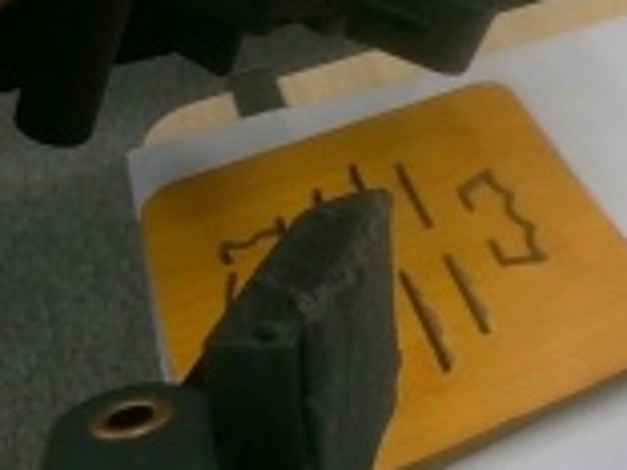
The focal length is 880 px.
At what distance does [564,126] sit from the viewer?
32.6cm

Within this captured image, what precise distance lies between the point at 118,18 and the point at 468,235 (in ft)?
0.432

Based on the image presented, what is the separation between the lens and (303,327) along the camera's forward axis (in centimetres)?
7.5

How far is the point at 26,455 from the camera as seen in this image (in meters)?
1.097

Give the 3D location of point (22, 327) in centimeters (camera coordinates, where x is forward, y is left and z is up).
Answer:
(124.1, 35.9, -11.6)

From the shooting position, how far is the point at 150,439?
6.9 centimetres

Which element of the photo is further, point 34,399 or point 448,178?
point 34,399

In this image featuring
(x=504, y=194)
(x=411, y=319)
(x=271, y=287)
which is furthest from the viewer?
(x=504, y=194)

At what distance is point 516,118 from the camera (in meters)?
0.318

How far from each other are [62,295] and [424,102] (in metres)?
1.002

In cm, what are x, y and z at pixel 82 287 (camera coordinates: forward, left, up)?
(126.7, 29.5, -6.7)

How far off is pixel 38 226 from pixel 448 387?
1195 mm

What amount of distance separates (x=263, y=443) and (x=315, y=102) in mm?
332

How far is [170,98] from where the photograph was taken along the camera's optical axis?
1509mm

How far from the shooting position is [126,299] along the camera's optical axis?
123.6 cm

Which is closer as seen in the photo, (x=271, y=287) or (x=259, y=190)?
(x=271, y=287)

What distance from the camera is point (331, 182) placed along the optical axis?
31.9 cm

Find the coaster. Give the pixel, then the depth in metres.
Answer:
[420,271], 0.282 metres
